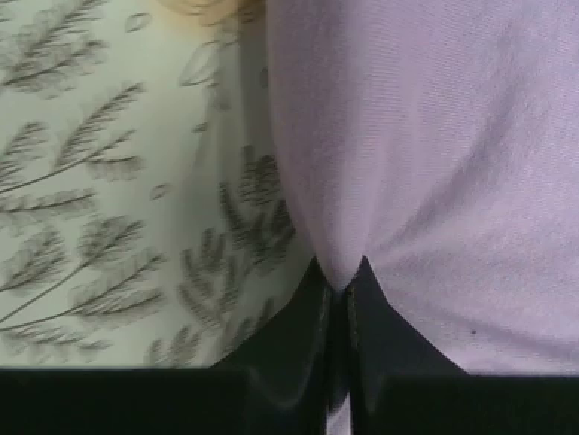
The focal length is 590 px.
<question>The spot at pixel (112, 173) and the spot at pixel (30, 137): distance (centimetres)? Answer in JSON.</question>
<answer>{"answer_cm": 1.8}</answer>
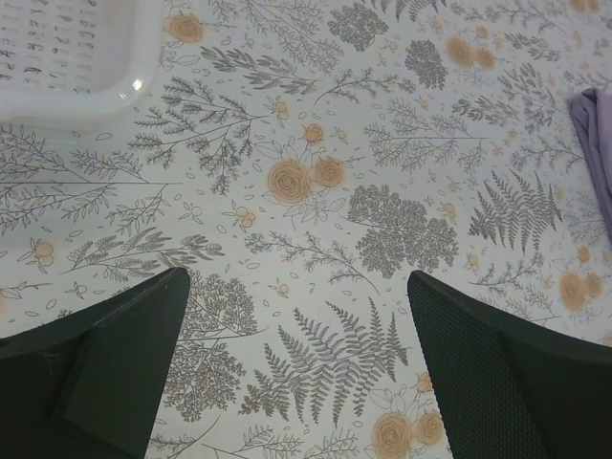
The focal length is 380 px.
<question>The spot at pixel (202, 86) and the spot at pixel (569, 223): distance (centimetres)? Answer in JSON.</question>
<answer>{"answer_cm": 45.5}</answer>
